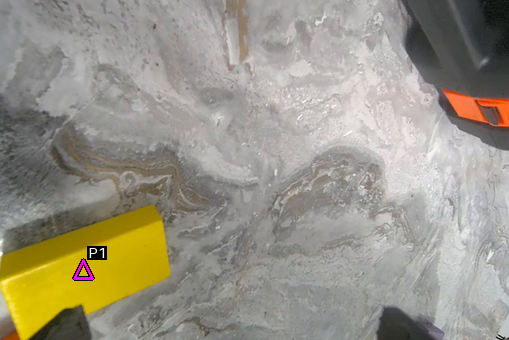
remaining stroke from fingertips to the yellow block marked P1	1.1 in
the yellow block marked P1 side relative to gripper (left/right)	Left
